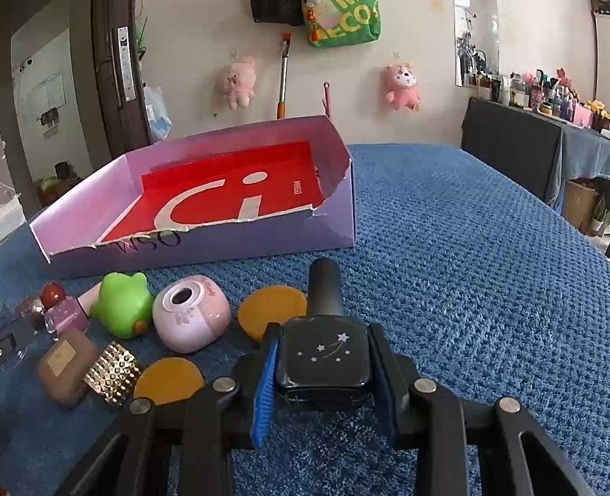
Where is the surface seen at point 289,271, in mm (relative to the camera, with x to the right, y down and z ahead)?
(-11, 16, 200)

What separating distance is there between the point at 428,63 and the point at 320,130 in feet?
4.024

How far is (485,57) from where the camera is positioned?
3.548ft

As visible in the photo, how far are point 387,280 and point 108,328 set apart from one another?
0.186m

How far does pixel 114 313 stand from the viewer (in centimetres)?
14.6

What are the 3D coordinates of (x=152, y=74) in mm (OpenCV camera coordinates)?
(-775, -871, 1109)

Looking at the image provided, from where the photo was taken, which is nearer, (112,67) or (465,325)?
(465,325)

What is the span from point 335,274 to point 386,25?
1433mm

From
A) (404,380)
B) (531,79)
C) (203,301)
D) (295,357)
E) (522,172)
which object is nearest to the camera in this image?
(404,380)

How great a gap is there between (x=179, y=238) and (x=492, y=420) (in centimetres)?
20.6

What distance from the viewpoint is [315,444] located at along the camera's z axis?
9.9cm

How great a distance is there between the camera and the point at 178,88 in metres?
1.169

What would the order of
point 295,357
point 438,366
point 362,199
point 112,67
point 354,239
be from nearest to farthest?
point 295,357
point 438,366
point 354,239
point 362,199
point 112,67

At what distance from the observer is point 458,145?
136.2cm

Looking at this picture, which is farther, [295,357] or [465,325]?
[465,325]

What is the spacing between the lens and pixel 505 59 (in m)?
1.067

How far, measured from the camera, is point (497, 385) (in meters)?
0.105

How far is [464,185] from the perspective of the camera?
0.302m

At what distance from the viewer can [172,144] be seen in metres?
0.370

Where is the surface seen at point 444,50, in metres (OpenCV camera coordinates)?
(0.682, -1.014, 1.082)

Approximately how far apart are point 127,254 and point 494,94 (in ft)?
5.334

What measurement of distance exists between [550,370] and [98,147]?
1826 millimetres

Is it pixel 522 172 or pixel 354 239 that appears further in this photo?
pixel 522 172
